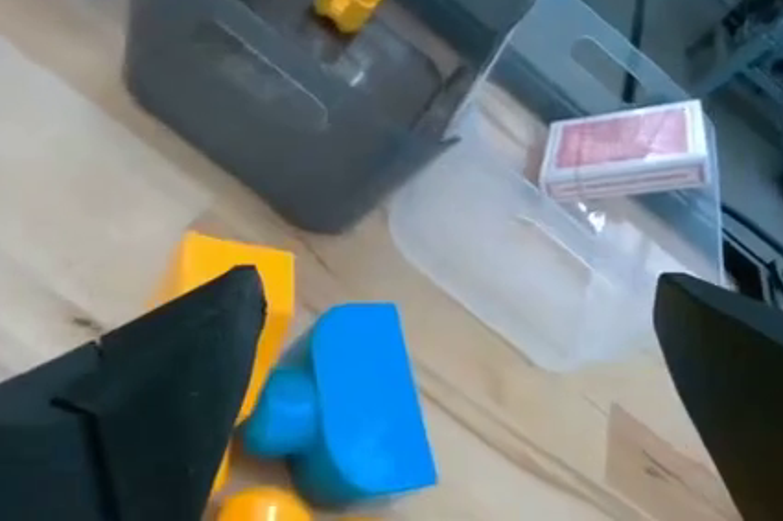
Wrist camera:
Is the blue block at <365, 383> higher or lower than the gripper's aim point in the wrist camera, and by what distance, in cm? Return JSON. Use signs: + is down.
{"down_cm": 7.5}

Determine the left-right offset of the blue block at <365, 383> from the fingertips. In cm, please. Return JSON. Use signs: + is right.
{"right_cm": -2.4}

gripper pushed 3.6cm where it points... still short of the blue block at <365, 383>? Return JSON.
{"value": true}

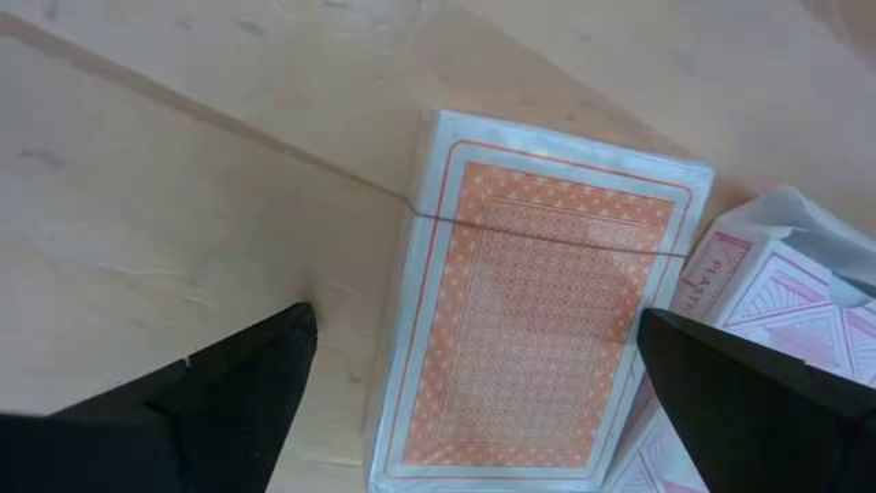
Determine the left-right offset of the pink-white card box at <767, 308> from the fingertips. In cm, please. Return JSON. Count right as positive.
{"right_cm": 7.7}

